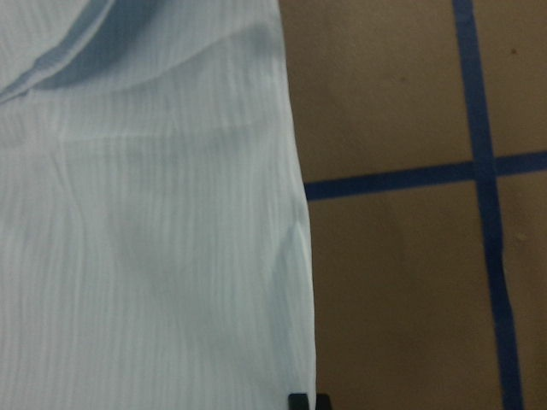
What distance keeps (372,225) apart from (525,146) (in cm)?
9.5

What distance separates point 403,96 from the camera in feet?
0.756

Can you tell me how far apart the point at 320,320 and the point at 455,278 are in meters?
0.082

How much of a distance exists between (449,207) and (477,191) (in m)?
0.017

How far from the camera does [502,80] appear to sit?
0.222m

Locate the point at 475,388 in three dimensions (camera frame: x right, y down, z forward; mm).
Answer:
(117, 107, 229)

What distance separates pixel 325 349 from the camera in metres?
0.242

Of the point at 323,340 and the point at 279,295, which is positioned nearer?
the point at 279,295

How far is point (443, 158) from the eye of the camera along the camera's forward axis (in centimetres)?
22.8

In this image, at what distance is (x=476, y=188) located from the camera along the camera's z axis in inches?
8.81

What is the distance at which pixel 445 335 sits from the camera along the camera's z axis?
0.757 ft

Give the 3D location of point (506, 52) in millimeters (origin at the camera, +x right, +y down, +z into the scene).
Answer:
(131, -85, 222)

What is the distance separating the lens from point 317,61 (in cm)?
23.7

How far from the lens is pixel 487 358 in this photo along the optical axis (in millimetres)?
227

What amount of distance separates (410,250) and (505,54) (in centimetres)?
12.3

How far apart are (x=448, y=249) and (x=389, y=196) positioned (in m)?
0.046

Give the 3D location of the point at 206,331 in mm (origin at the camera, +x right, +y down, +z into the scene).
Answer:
(-39, 73, 224)

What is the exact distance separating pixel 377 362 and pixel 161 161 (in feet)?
0.576

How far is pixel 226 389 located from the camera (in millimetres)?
221
